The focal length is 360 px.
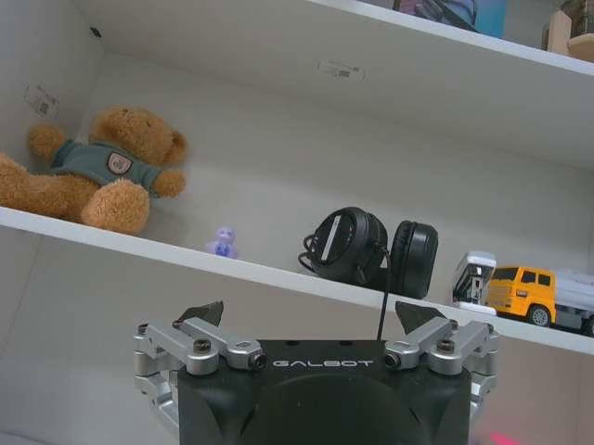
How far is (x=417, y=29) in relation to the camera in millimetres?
447

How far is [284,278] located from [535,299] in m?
0.380

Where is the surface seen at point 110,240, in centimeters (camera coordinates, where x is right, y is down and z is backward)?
(-18.8, 1.7, -37.4)

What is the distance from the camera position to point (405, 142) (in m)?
0.675

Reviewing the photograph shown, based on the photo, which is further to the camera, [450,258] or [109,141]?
[450,258]

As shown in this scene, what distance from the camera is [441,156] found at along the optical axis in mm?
677

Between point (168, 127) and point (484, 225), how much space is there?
58.3 centimetres

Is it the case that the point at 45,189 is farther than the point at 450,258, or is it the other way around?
the point at 450,258

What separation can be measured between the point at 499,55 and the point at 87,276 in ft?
2.244

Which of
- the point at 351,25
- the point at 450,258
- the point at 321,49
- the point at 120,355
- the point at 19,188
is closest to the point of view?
the point at 19,188

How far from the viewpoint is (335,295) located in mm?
384

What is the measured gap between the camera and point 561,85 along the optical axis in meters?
0.486

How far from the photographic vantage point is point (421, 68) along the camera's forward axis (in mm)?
513

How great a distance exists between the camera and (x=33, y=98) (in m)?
0.505

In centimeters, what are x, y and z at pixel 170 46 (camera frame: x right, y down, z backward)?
(-20.1, -29.3, -59.4)

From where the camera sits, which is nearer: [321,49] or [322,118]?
[321,49]

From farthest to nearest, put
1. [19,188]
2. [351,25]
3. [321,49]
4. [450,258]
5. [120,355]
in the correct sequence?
[450,258] > [120,355] > [321,49] > [351,25] > [19,188]

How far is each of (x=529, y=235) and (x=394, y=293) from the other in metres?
0.404

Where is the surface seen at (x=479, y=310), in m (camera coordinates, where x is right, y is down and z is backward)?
(0.229, 0.105, -0.441)

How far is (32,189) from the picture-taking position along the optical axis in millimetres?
423

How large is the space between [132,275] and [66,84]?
1.051 ft

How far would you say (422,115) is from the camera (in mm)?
630

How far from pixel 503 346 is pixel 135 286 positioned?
2.083 feet
